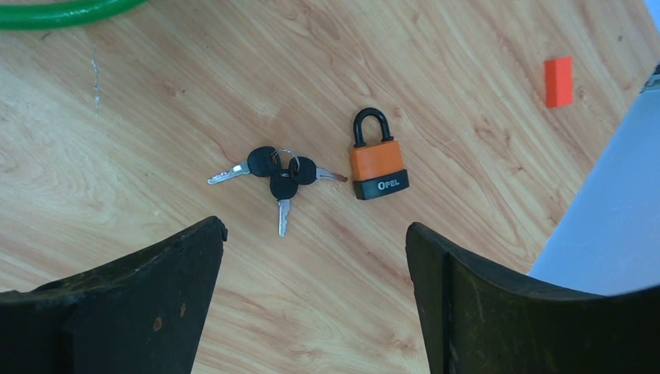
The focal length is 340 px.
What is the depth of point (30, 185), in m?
0.204
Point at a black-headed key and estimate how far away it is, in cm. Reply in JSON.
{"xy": [282, 185], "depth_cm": 25.9}
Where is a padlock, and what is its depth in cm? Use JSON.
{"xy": [377, 160], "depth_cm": 27.2}
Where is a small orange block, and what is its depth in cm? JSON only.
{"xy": [559, 65], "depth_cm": 34.9}
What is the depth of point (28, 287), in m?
0.211
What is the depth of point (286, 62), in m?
0.254
